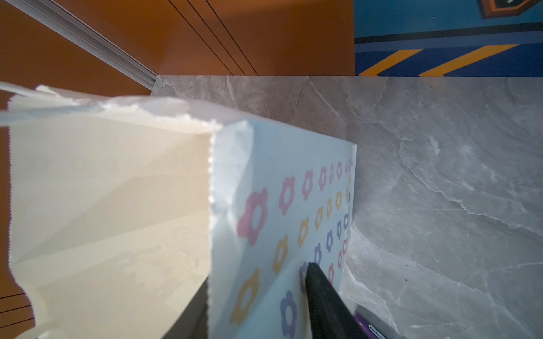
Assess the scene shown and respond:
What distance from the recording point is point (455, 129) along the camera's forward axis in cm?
25.3

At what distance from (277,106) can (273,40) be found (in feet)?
0.355

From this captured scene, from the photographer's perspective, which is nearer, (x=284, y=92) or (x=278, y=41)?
(x=278, y=41)

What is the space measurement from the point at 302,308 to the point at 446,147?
0.958 feet

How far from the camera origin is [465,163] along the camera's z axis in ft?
0.789

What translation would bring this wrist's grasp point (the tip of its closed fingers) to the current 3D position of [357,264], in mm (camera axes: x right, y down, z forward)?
(130, 81, 171)

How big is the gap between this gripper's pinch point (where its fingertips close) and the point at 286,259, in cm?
2.7

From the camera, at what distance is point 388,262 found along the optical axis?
251mm

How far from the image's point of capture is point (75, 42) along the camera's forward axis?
470 millimetres

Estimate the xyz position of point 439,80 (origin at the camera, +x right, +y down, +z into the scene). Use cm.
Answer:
(25.1, -11.3, 27.3)

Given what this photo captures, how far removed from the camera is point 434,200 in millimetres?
245

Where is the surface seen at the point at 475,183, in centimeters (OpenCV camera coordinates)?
(25.7, 2.3, 23.2)

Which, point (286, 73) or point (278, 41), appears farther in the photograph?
point (286, 73)

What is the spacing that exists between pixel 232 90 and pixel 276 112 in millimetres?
139

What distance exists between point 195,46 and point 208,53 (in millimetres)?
28

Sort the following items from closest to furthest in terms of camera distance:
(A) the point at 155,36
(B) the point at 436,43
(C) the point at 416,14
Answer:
(C) the point at 416,14 < (B) the point at 436,43 < (A) the point at 155,36

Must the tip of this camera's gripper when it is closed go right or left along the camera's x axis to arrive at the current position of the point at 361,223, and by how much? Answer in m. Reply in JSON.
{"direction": "right", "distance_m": 0.140}

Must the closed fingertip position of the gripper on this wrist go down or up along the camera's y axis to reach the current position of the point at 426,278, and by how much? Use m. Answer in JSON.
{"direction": "down", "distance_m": 0.080}

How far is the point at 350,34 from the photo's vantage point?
0.260 meters

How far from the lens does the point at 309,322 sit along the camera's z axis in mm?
90

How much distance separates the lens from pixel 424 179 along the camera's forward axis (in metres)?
0.255

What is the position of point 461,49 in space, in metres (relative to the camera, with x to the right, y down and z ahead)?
(0.237, -0.129, 0.229)

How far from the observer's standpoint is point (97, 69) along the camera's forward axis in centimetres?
51.8

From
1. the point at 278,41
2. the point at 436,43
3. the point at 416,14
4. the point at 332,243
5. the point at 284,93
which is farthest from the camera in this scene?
the point at 284,93

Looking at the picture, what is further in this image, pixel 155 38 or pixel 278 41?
pixel 155 38

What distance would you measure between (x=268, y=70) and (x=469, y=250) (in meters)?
0.402

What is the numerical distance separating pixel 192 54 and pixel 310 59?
0.276 m
